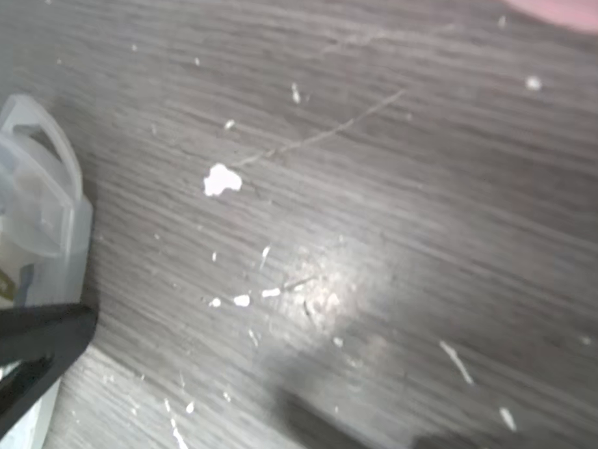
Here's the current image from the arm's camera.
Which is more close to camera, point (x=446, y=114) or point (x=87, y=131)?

Point (x=446, y=114)

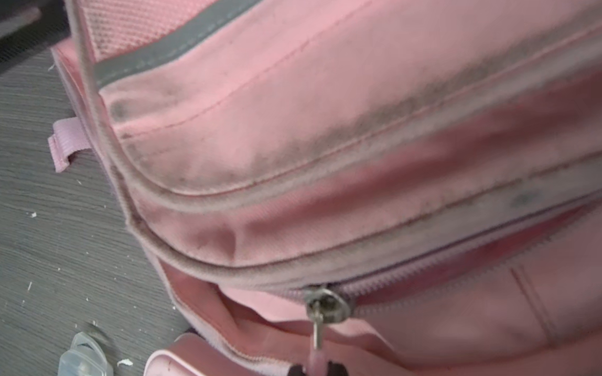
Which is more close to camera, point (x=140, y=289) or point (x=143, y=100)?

Point (x=143, y=100)

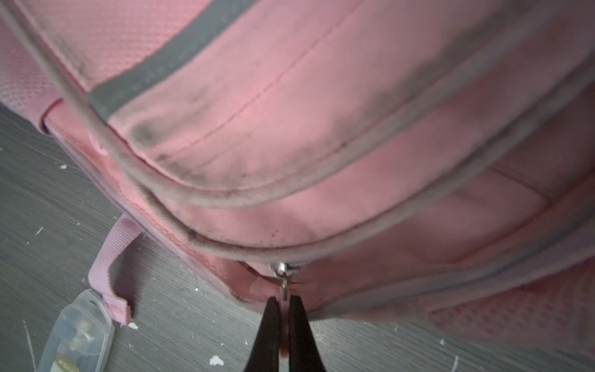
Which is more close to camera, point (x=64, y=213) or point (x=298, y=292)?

Point (x=298, y=292)

